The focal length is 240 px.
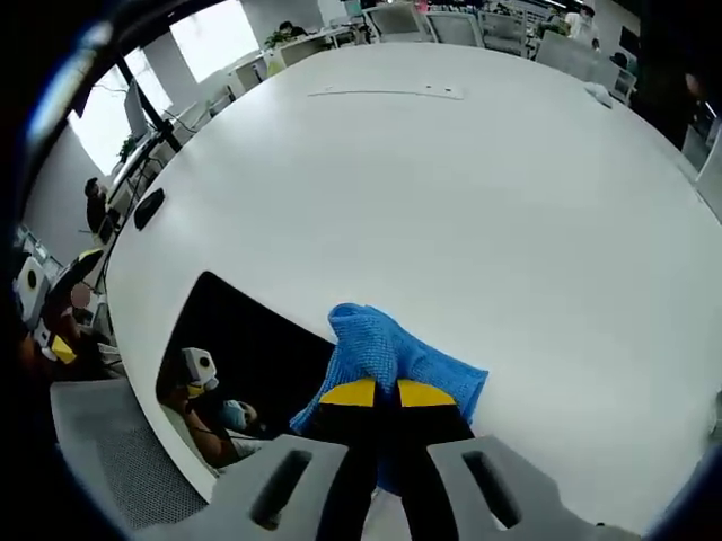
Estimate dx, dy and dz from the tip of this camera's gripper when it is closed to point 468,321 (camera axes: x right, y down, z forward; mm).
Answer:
(48, -26, 9)

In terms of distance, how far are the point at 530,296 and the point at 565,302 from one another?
32 millimetres

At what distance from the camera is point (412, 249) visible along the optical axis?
0.166 meters

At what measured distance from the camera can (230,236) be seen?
212mm

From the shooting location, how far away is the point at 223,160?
306 mm

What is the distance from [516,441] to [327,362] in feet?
0.422

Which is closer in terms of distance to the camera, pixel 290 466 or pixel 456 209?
pixel 290 466

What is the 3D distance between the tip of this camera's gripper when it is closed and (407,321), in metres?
0.032

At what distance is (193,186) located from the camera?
0.298 meters

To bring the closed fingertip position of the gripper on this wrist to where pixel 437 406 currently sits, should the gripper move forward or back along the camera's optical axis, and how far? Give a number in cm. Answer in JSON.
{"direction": "back", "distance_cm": 4.6}

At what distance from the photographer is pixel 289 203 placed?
0.698ft

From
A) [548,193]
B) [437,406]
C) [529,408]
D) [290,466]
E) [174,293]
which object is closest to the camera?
[290,466]

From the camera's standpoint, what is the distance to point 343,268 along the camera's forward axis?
0.555 ft

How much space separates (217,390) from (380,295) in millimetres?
148

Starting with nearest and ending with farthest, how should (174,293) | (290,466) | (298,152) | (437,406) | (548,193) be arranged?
(290,466) → (437,406) → (548,193) → (174,293) → (298,152)

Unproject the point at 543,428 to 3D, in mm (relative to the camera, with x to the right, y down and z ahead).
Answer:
(106, 96, 95)

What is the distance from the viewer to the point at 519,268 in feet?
0.477

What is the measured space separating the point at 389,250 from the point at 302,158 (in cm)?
16.9

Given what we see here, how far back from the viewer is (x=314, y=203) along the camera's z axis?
20.5cm

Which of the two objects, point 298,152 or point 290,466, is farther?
point 298,152

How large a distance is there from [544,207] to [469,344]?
5.52 inches

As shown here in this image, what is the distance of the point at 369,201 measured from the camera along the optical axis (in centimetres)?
19.4

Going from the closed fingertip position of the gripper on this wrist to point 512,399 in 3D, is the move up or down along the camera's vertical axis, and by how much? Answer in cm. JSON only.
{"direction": "down", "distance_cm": 2.0}

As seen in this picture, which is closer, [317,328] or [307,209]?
[317,328]

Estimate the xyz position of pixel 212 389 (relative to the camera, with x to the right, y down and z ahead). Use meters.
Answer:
(-0.126, 0.091, 0.139)

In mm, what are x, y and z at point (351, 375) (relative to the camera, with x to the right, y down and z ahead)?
(-10, 50, 108)

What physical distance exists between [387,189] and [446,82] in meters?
0.306
